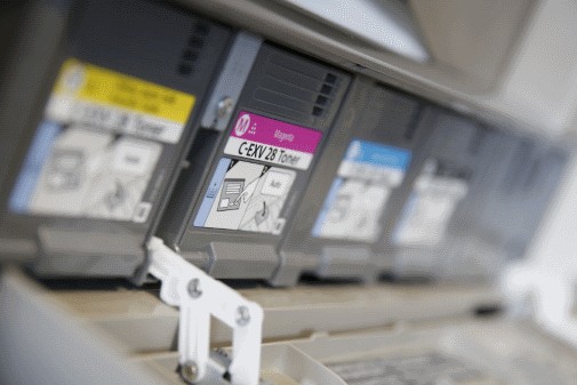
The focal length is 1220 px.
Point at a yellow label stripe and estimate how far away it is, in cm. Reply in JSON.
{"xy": [122, 91], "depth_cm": 53.3}
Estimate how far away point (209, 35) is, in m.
0.56
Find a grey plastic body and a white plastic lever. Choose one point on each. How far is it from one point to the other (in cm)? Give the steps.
Grey plastic body: pixel (255, 169), depth ≈ 61.8 cm
White plastic lever: pixel (200, 313), depth ≈ 57.4 cm
Offset across the image ≈ 7.4 cm
Depth offset = 61.8 - 57.4 = 4.4 cm
Straight-line distance = √(offset across the image² + depth offset²) = √(7.4² + 4.4²) = 8.6 cm
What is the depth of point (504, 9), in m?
0.72
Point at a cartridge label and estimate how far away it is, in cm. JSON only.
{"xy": [101, 145], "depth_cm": 53.8}
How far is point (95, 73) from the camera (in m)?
0.52
